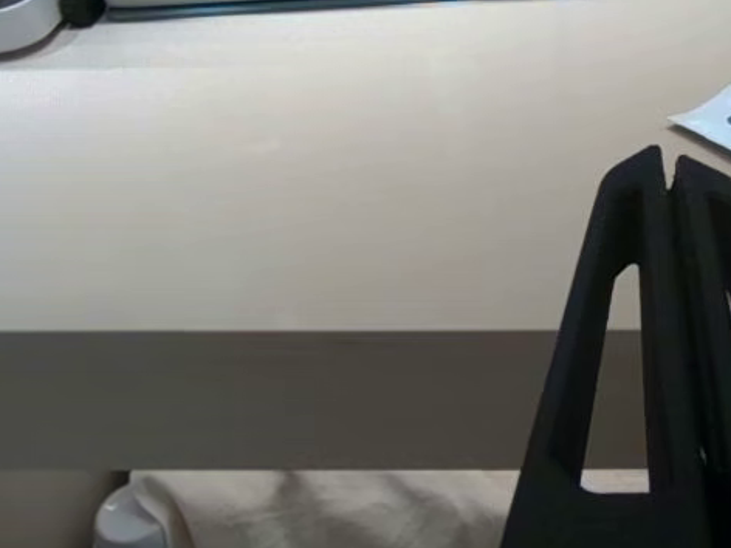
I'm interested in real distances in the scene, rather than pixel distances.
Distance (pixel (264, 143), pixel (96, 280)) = 11.4 centimetres
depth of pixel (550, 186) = 46.8 centimetres
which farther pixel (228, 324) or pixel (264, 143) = Pixel (264, 143)
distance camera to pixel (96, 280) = 46.5 centimetres
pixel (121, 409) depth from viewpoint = 47.4 centimetres
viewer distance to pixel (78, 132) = 56.2 centimetres
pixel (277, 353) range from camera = 43.1 centimetres
